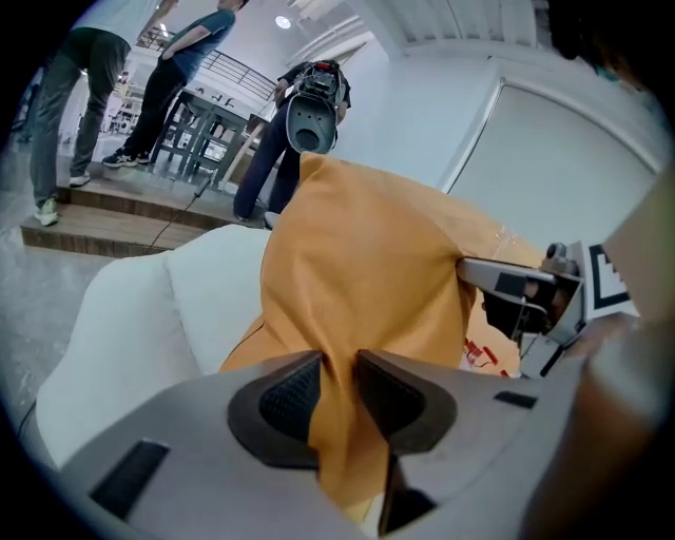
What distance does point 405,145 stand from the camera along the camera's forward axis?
2.850ft

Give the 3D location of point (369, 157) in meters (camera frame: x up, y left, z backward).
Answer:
(0.833, -0.228, -1.027)

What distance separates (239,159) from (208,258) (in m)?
1.502

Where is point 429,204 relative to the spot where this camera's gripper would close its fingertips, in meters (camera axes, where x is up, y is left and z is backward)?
(0.400, -0.469, -0.626)

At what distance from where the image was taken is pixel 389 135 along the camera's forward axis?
0.943 metres

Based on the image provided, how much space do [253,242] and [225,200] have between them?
132.3 centimetres

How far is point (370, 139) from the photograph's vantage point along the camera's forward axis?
1040 millimetres

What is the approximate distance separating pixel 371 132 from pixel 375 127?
62 millimetres

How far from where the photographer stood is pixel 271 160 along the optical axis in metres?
0.958

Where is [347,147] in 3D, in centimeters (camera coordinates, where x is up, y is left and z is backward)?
(105.7, -7.5, -117.0)

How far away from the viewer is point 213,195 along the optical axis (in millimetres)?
1070

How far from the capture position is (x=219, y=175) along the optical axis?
1.357 m

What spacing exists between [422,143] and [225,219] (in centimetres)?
145.5

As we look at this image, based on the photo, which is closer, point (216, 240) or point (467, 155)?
point (216, 240)

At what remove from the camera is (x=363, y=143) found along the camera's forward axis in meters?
1.078

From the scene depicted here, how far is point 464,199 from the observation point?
0.789m

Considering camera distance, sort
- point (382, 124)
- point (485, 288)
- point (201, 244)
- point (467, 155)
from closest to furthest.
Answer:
1. point (485, 288)
2. point (201, 244)
3. point (467, 155)
4. point (382, 124)

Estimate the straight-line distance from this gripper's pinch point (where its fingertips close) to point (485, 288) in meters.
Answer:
0.147

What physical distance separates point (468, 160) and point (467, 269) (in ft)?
3.946

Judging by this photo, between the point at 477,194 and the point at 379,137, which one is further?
the point at 379,137

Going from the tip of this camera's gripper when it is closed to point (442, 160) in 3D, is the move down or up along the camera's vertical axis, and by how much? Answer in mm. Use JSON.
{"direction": "up", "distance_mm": 693}

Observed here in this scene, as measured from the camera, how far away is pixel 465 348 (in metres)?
0.426

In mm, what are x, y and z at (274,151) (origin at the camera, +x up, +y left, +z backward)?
(836, 450, -925)

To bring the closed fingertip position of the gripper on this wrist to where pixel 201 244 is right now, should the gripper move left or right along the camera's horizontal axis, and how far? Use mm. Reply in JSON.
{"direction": "left", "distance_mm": 243}

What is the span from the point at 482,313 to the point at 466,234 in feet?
1.211

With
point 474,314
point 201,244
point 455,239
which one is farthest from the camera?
point 455,239

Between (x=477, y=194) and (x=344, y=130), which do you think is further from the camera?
(x=344, y=130)
